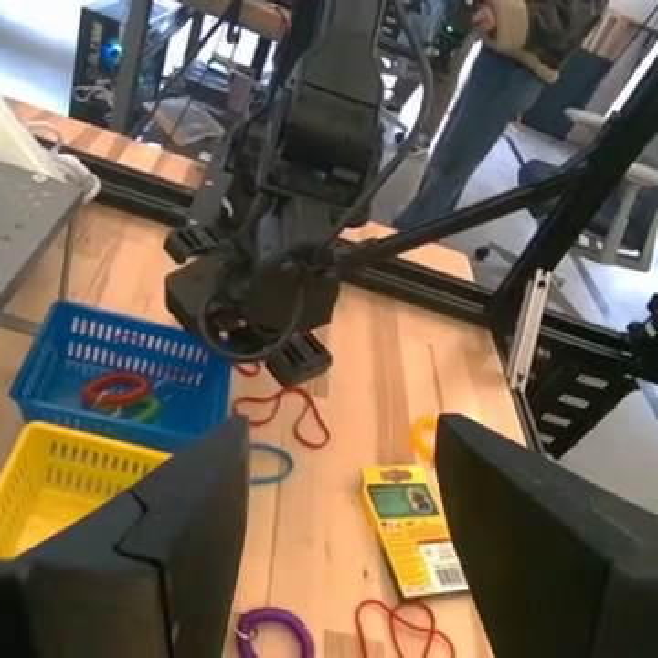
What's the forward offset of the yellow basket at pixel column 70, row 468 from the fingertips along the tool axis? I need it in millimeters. 257 mm
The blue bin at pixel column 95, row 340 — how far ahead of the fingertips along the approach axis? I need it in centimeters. 37.5 cm
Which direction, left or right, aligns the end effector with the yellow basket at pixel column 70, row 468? left
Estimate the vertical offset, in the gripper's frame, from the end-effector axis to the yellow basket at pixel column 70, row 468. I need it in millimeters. down: 172 mm
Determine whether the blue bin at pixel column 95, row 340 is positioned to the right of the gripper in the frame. no
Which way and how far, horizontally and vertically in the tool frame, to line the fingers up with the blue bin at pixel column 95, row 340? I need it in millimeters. left: 182 mm, down: 122 mm
